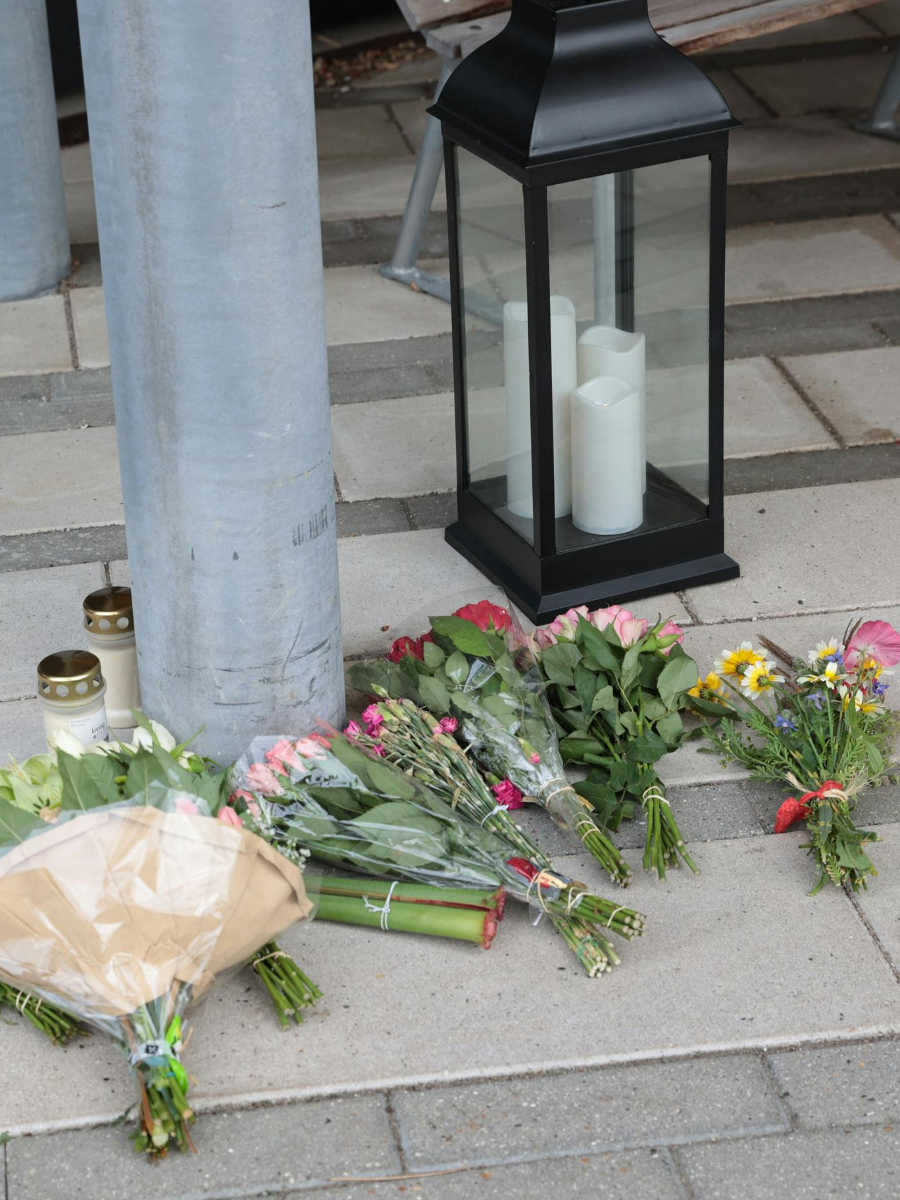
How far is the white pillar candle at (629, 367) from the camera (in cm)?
329.3
